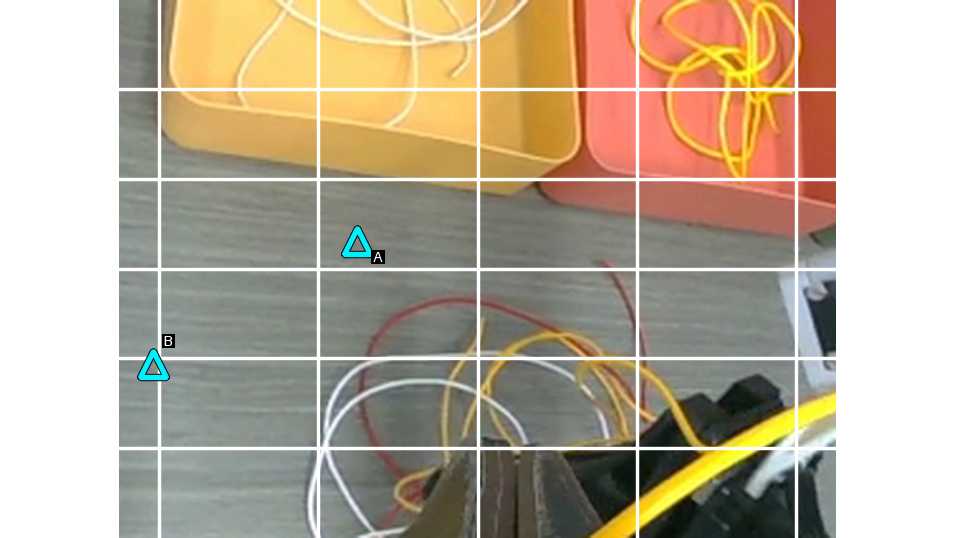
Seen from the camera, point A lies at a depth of 0.475 metres.
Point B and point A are 0.109 metres apart.
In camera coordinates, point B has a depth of 0.425 metres.
